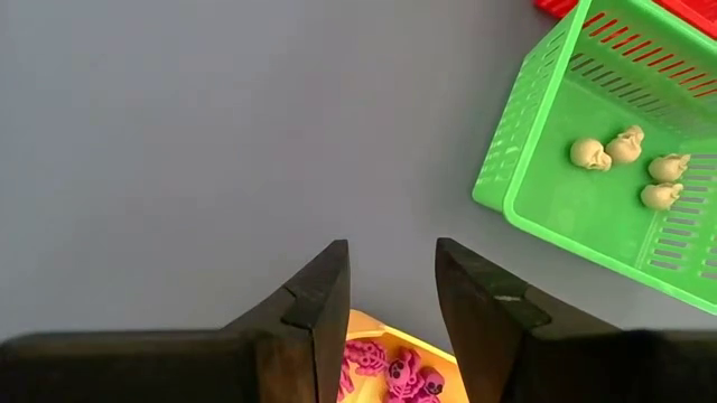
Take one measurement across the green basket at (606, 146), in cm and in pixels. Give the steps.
Physical span ≈ 11.2 cm
Opposite edges: (589, 259), (690, 26)
Apparent span = √((690 − 589)² + (259 − 26)²) = 254 px
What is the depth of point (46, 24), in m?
0.161
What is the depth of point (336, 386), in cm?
8.4
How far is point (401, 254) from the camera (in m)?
0.197
